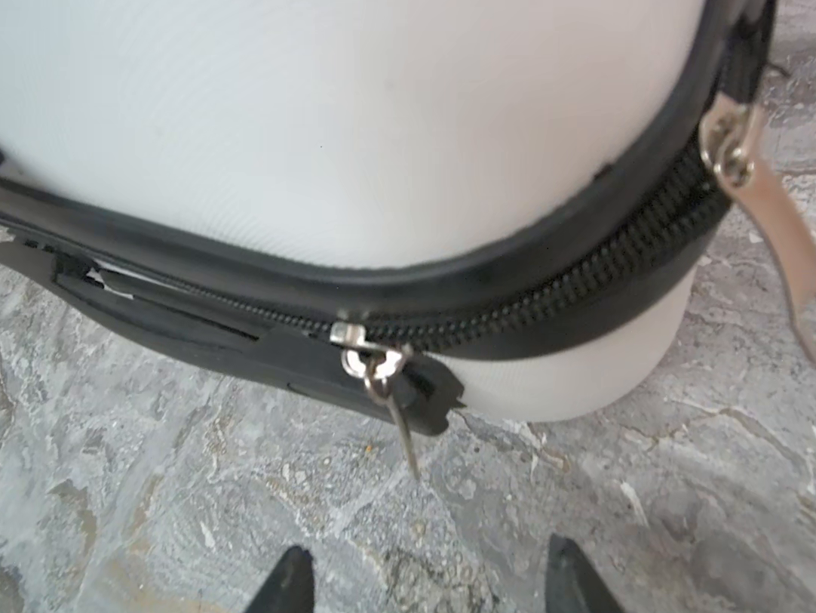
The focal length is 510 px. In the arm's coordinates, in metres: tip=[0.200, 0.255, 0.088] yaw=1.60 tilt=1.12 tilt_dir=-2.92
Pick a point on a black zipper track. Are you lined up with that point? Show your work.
Black zipper track: at (685, 207)
Spot straight below the gripper: (505, 606)
Error right in the picture ≈ 0.057 m
Error up in the picture ≈ 0.041 m
Picture right, in the arm's axes = (cos(yaw), sin(yaw)) = (cos(1.60), sin(1.60)) = (-0.029, 1.000)
Picture up, in the arm's axes = (-sin(yaw), cos(yaw)) = (-1.000, -0.029)
Move = error right × picture right + error up × picture up = 0.057 × (-0.029, 1.000) + 0.041 × (-1.000, -0.029) = (-0.043, 0.056) m
Goal = tip + move = (0.200, 0.255) + (-0.043, 0.056) = (0.157, 0.311) m
Distance to move = √((-0.043)² + 0.056²) = 0.071 m
Lined up (within 0.02 m)? 0.071 ≥ 0.02, so no
